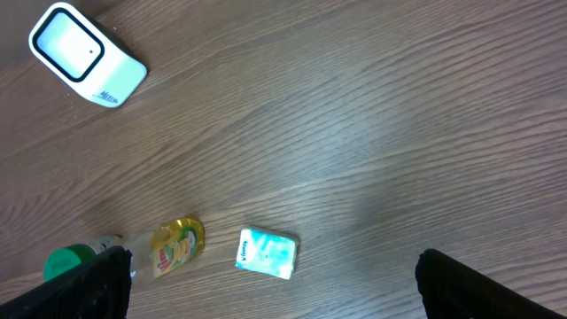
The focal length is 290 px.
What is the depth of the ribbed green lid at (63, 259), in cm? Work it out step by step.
Physical size ≈ 6.2 cm
Edge pixels: (43, 269), (88, 247)
Size in pixels = sqrt((88 - 43)^2 + (269 - 247)^2) = 50 px
Depth = focal length * physical size / size in pixels = 290 * 6.2 / 50 = 36.0 cm
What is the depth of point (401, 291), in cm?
35.2
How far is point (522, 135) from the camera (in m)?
0.329
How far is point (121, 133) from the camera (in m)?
0.457
